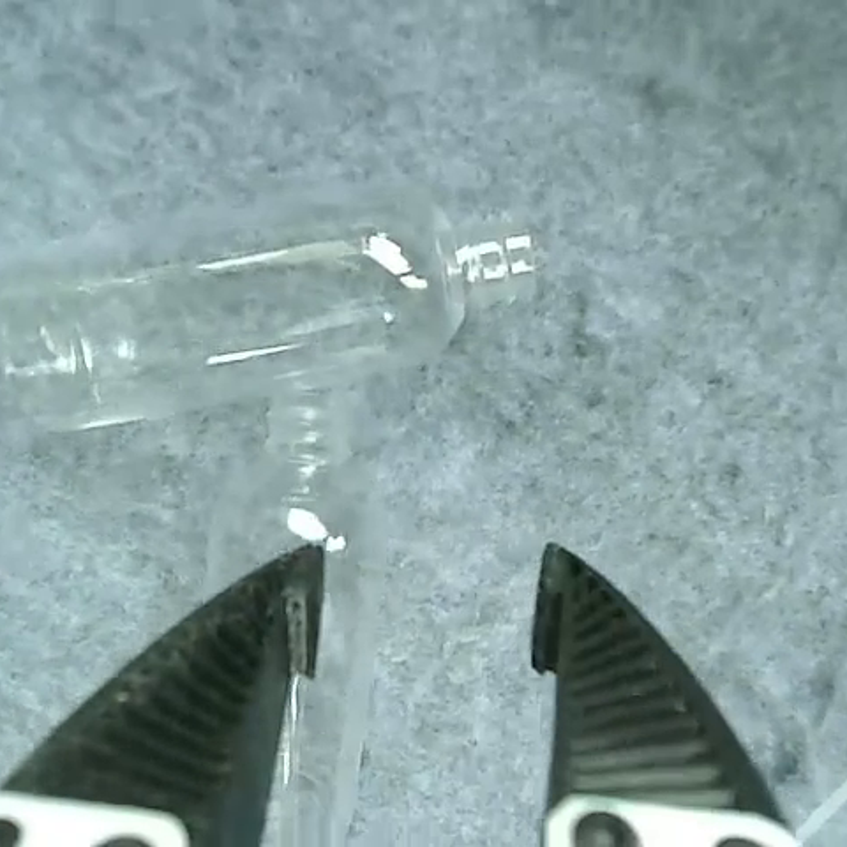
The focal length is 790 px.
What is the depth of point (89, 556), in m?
0.213
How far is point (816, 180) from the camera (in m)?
0.184
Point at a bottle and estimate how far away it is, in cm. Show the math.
Position in the image: (320, 290)
Edge pixels: (1, 347), (532, 250)
Span in the image = √((532 - 1)² + (347 - 250)²) = 540 px
Actual span ≈ 13.3 cm
Distance from the camera = focal length · actual span / span in the image = 790 · 13.3 / 540 = 19.5 cm
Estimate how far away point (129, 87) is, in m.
0.183
